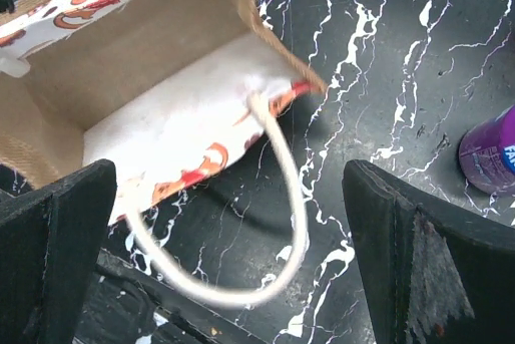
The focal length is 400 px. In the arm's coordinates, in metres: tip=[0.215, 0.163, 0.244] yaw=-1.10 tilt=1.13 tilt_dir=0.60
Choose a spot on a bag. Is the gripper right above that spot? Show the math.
Bag: pixel (146, 62)
Spot straight below the gripper: (297, 195)
Offset right in the picture ≈ -0.103 m
Offset up in the picture ≈ 0.098 m
Picture right, in the arm's axes = (cos(yaw), sin(yaw)) = (cos(-1.10), sin(-1.10)) = (0.454, -0.891)
Picture up, in the arm's axes = (-sin(yaw), cos(yaw)) = (0.891, 0.454)
Move = offset right × picture right + offset up × picture up = -0.103 × (0.454, -0.891) + 0.098 × (0.891, 0.454) = (0.041, 0.136) m
New position = tip + move = (0.215, 0.163) + (0.041, 0.136) = (0.256, 0.299) m
Length of the move = √(0.041² + 0.136²) = 0.142 m
Lined up (within 0.02 m)? 0.142 ≥ 0.02, so no
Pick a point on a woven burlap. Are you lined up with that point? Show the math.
Woven burlap: pixel (28, 120)
Spot straight below the gripper: (297, 195)
Offset right in the picture ≈ -0.171 m
Offset up in the picture ≈ 0.046 m
Picture right, in the arm's axes = (cos(yaw), sin(yaw)) = (cos(-1.10), sin(-1.10)) = (0.454, -0.891)
Picture up, in the arm's axes = (-sin(yaw), cos(yaw)) = (0.891, 0.454)
Move = offset right × picture right + offset up × picture up = -0.171 × (0.454, -0.891) + 0.046 × (0.891, 0.454) = (-0.037, 0.173) m
New position = tip + move = (0.215, 0.163) + (-0.037, 0.173) = (0.178, 0.336) m
Length of the move = √((-0.037)² + 0.173²) = 0.177 m
Lined up (within 0.02 m)? 0.177 ≥ 0.02, so no
